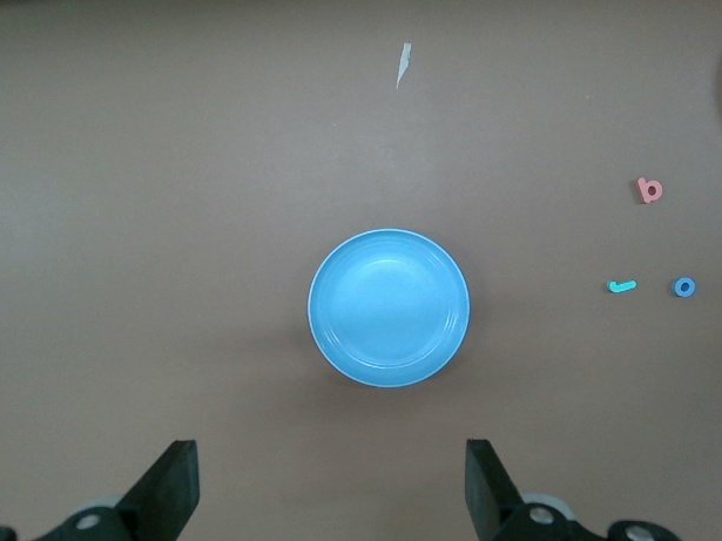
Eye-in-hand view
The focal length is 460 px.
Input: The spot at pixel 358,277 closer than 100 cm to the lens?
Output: Yep
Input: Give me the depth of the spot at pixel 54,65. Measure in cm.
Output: 55.6 cm
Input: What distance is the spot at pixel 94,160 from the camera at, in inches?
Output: 22.3 in
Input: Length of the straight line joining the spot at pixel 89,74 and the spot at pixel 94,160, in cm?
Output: 10.3 cm
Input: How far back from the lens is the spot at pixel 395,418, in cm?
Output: 59.0 cm
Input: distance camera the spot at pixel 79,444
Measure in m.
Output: 0.603 m
